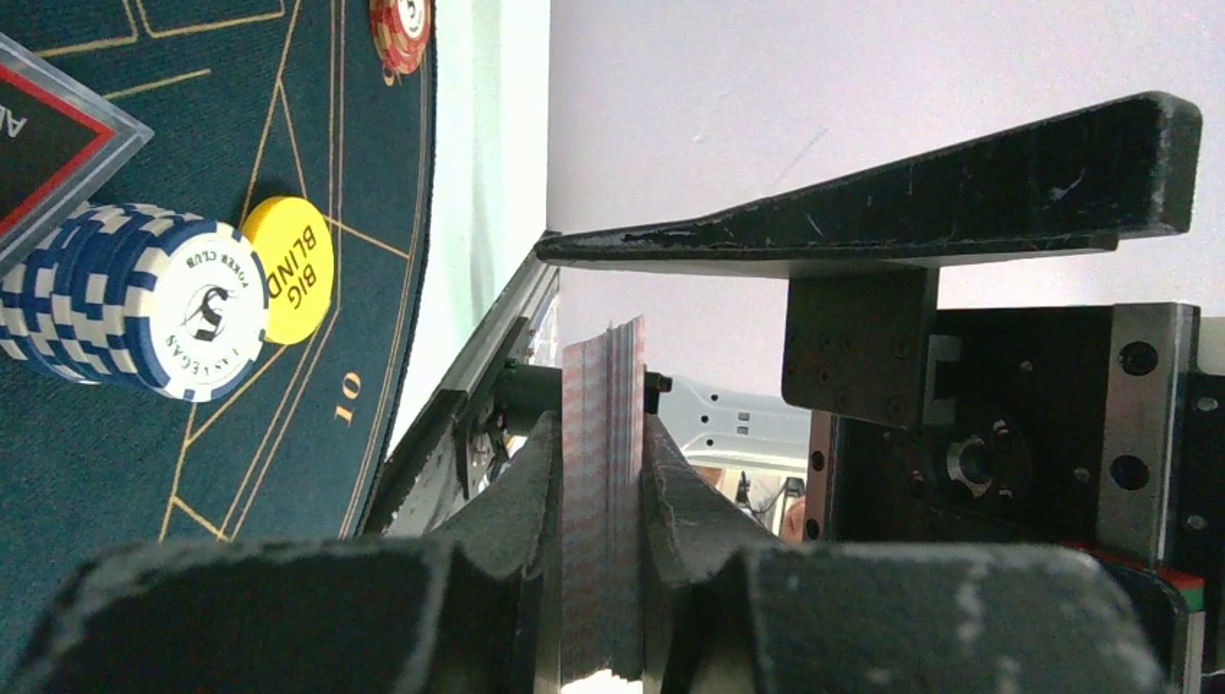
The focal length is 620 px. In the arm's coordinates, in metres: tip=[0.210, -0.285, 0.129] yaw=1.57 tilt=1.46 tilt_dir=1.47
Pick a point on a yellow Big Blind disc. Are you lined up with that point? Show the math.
Yellow Big Blind disc: pixel (286, 232)
Going straight down, the gripper lands at: (606, 422)
Gap right in the picture ≈ 0.065 m (as if seen from straight overhead; perspective puts the point's pixel left of the landing spot)
Gap up in the picture ≈ -0.016 m (as if seen from straight overhead; perspective puts the point's pixel above the landing spot)
Picture right, in the arm's axes = (cos(yaw), sin(yaw)) = (cos(1.57), sin(1.57)) = (0.001, 1.000)
Picture up, in the arm's axes = (-sin(yaw), cos(yaw)) = (-1.000, 0.001)
Move = gap right × picture right + gap up × picture up = 0.065 × (0.001, 1.000) + (-0.016) × (-1.000, 0.001) = (0.016, 0.065) m
Goal = tip + move = (0.210, -0.285) + (0.016, 0.065) = (0.226, -0.220) m
Distance to move = √(0.016² + 0.065²) = 0.067 m
Lined up (within 0.02 m)? 0.067 ≥ 0.02, so no
